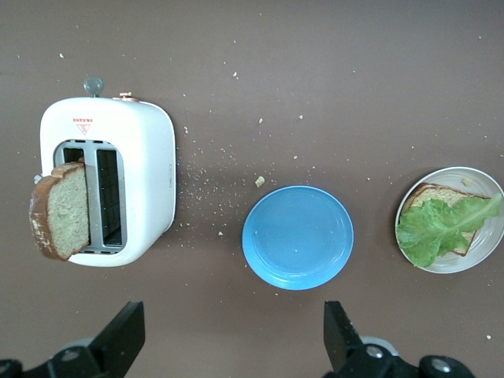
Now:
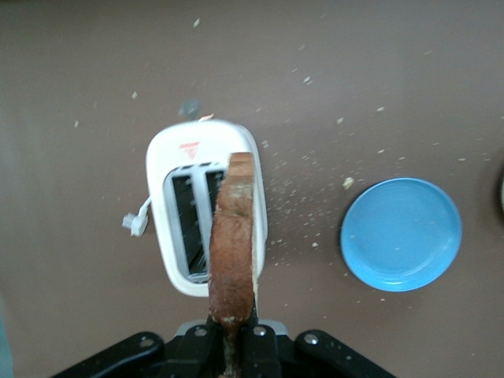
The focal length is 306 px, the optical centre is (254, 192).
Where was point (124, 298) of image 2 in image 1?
[31, 254]
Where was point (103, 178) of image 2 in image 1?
[21, 133]
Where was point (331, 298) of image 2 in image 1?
[229, 285]
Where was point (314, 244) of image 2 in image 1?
[220, 233]
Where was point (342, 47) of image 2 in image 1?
[274, 50]
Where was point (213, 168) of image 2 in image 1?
[106, 146]
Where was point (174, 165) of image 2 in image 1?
[66, 137]
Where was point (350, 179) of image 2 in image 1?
[262, 179]
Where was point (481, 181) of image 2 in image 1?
[382, 202]
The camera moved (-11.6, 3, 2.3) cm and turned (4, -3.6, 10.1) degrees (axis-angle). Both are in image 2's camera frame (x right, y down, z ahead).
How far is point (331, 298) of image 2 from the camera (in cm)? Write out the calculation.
Match in image 1: (229, 285)
Lens distortion: small
With the camera's turn undone = (229, 285) rotated by (-4, 3.6, -10.1) degrees = (267, 310)
Disparity in x = 267 − 331 = -64 px
Pixels from centre = 267 − 254 = 13 px
Depth = (focal length × move right − pixels from centre × move ahead) ÷ disparity = (306 × (-11.6) − 13 × 2.3) ÷ (-64) = (-3549.6 − 29.9) ÷ (-64) = -3579.5 ÷ (-64) = 55.9 cm
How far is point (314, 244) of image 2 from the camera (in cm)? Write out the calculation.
Match in image 1: (220, 233)
Lens distortion: small
With the camera's turn undone = (220, 233) rotated by (-4, 3.6, -10.1) degrees = (249, 258)
Disparity in x = 249 − 314 = -65 px
Pixels from centre = 249 − 254 = -5 px
Depth = (focal length × move right − pixels from centre × move ahead) ÷ disparity = (306 × (-11.6) − (-5) × 2.3) ÷ (-65) = (-3549.6 − (-11.5)) ÷ (-65) = -3538.1 ÷ (-65) = 54.4 cm
